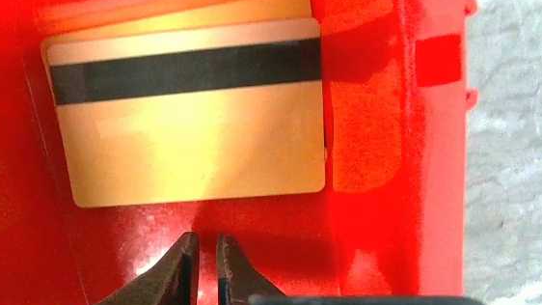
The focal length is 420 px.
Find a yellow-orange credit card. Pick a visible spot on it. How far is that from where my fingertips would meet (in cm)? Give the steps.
Where the fingertips would meet: pixel (207, 245), depth ≈ 14.9 cm
Yellow-orange credit card: pixel (191, 113), depth ≈ 13.5 cm
Ahead = object depth - fingertip depth = 13.5 - 14.9 = -1.4 cm
Right of the fingertips ≈ -0.5 cm
Down from the fingertips ≈ -4.4 cm
Distance = √(ahead² + right² + down²) = √((-1.4)² + (-0.5)² + (-4.4)²) = 4.6 cm
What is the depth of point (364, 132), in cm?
10.1
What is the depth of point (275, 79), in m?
0.131
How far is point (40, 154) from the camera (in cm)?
14.3
